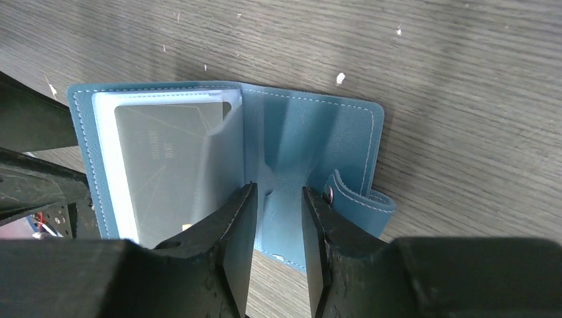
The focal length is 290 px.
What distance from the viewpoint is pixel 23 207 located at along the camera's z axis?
138 mm

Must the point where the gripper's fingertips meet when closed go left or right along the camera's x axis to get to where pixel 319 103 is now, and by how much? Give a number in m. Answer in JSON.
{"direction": "right", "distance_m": 0.020}

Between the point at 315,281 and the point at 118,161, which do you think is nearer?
the point at 315,281

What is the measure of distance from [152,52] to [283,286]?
17.4 centimetres

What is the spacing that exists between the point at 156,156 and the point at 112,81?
0.125 metres

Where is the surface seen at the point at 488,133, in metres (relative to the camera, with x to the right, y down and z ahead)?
(0.077, -0.010, 0.106)

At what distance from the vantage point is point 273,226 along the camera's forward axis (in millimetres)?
168

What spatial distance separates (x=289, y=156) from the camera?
14.7 centimetres

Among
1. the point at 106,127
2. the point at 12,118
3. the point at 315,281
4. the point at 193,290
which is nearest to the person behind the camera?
the point at 193,290

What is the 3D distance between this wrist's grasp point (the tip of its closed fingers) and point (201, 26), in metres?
0.100

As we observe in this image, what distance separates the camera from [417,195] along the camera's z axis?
12.6 cm

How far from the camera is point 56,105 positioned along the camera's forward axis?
0.166 metres

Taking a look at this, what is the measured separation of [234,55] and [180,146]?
0.191ft

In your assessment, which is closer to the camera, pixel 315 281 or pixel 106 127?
pixel 315 281

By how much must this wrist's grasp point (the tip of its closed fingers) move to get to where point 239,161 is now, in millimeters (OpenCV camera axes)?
(-20, -16, 2)

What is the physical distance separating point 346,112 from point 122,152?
100mm

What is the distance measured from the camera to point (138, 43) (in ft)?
0.612

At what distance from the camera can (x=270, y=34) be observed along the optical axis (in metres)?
0.138

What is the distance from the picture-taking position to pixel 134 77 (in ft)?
0.651

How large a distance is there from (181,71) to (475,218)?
0.171 m

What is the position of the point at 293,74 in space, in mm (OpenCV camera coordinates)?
(5, -41, 138)

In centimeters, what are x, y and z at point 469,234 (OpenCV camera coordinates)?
(7.9, 3.1, 12.0)

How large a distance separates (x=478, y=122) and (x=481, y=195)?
0.098 feet

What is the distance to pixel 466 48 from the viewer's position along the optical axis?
0.101 meters

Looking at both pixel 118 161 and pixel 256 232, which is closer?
pixel 118 161

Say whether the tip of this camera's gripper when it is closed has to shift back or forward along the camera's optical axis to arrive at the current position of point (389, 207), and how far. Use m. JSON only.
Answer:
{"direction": "back", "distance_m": 0.029}

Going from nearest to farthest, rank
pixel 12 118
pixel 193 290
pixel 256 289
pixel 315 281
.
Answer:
pixel 193 290 → pixel 315 281 → pixel 12 118 → pixel 256 289
